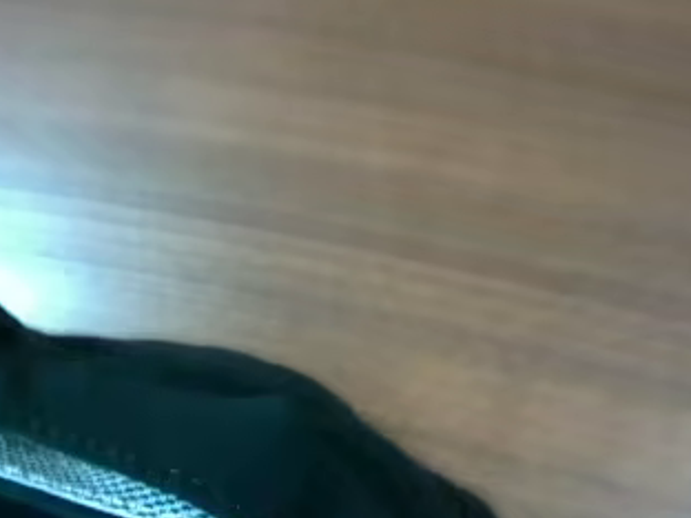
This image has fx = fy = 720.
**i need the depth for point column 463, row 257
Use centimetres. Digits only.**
42.9

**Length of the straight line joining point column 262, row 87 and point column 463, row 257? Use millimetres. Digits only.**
169

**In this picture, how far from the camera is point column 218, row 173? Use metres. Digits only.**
0.452

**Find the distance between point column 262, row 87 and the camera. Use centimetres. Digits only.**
46.7

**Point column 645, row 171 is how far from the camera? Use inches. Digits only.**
17.3

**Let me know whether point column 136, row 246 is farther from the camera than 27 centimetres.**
Yes

